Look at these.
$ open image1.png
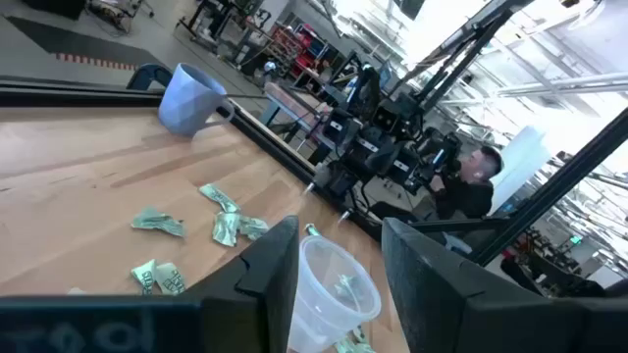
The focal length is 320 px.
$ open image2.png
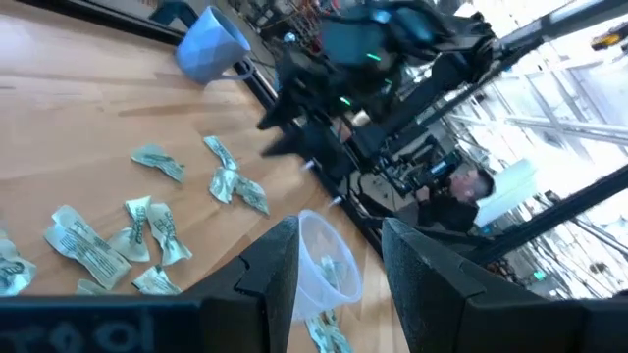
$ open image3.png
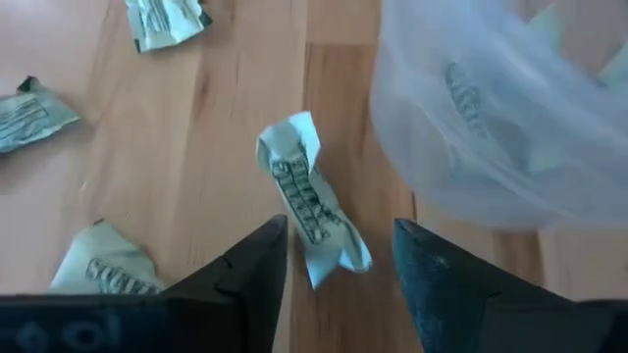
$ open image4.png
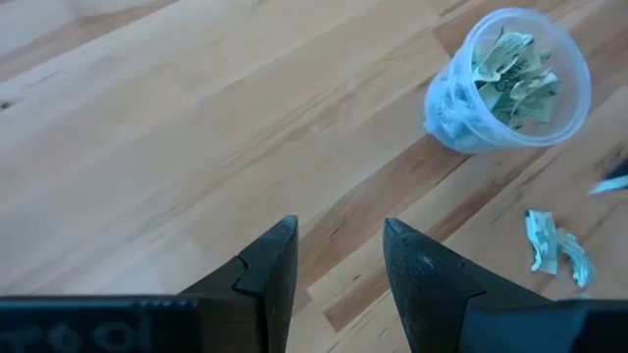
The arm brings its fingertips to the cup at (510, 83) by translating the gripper 0.14 m to the right, 0.04 m up and 0.16 m forward.
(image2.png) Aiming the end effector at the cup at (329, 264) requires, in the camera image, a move down.
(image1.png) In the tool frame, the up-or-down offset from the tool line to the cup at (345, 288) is 0.20 m down.
